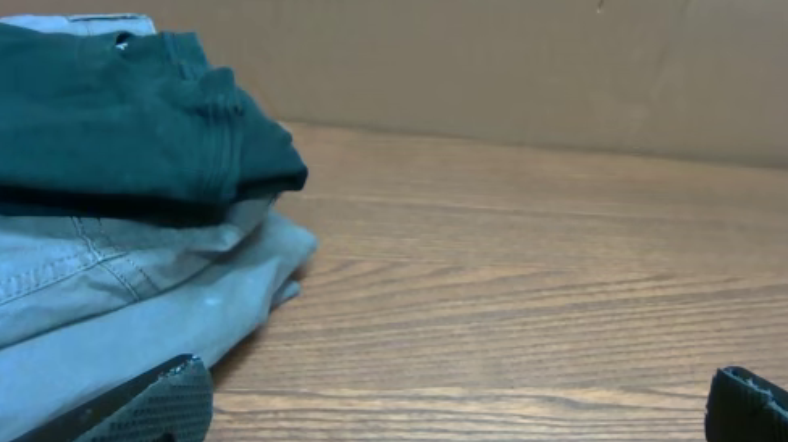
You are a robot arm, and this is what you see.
If the camera pans steadily, which direction, left or right, makes the grey garment @ (15, 386) drop out of view soonest?
right

For someone standing behind the camera and looking the same way, is the grey garment @ (15, 386) to their right or left?
left

